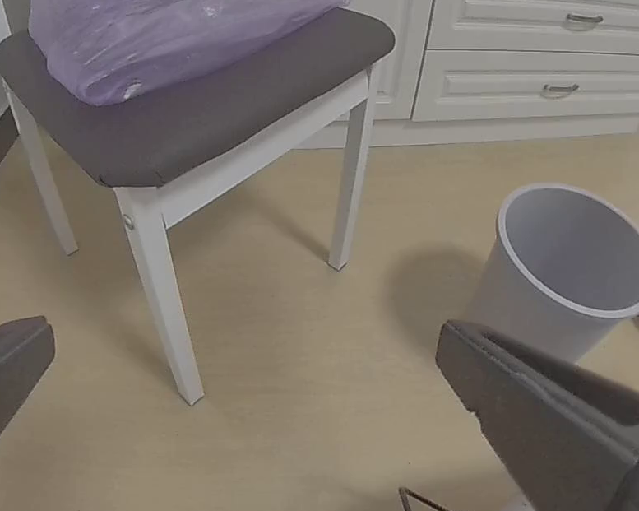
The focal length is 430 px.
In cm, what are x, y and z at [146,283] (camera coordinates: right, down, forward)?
(-15.6, 3.1, 38.1)

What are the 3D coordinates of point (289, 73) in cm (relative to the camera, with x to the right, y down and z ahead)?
(-2.3, -15.7, 35.1)

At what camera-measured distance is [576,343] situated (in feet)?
1.711

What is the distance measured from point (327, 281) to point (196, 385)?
0.290m

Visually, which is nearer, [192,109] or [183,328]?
[192,109]

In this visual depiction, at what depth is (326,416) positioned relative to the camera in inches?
24.13

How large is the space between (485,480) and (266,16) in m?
0.631

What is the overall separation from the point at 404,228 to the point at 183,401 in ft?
1.672

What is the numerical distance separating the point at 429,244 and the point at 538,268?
0.209 metres

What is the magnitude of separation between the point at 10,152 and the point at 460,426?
1.103 meters

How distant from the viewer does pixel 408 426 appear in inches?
24.11

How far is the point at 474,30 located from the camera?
806 millimetres

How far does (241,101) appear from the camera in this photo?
1.029 ft

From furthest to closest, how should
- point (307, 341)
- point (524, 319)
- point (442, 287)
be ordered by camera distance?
point (442, 287) > point (307, 341) > point (524, 319)

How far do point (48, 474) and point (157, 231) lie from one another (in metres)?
0.424

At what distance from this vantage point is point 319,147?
3.279 feet

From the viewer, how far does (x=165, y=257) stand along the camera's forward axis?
0.363 metres

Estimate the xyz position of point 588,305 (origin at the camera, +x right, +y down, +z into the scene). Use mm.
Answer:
(412, 97, 636)

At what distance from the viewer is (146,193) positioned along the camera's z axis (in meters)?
0.298

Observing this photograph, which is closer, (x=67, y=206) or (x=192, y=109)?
(x=192, y=109)

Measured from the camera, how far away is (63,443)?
20.70 inches

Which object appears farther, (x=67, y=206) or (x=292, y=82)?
(x=67, y=206)

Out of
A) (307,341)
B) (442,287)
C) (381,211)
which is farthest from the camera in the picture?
(381,211)
